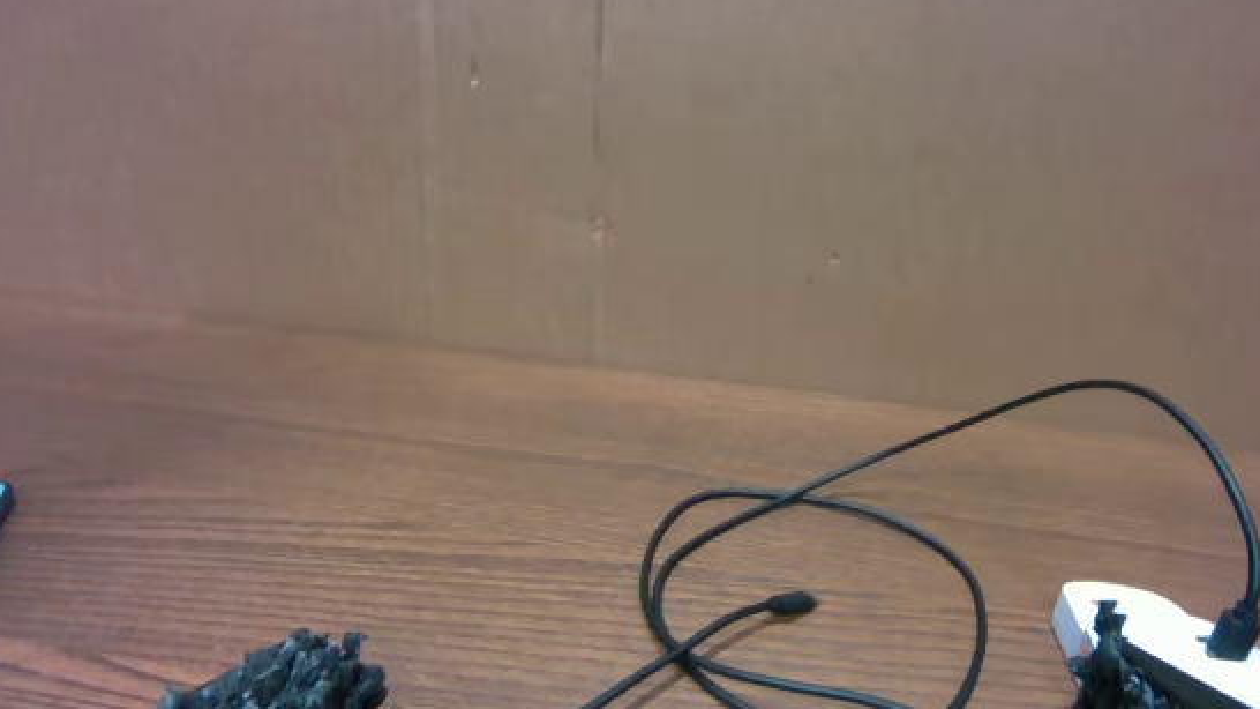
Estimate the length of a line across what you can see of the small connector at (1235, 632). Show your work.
Actual span ≈ 2.4 cm
Edges: (1221, 659), (1250, 606)
Span in the image = √((1250 - 1221)² + (659 - 606)²) = 60 px
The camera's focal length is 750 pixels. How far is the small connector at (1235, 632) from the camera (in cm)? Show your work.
Depth = focal length × actual span / span in the image = 750 × 2.4 / 60 = 30.0 cm
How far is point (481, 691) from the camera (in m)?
0.321
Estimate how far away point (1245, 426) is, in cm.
60.1
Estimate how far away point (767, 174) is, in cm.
57.4
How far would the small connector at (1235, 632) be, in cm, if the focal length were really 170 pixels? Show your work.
Depth = focal length × actual span / span in the image = 170 × 2.4 / 60 = 6.8 cm
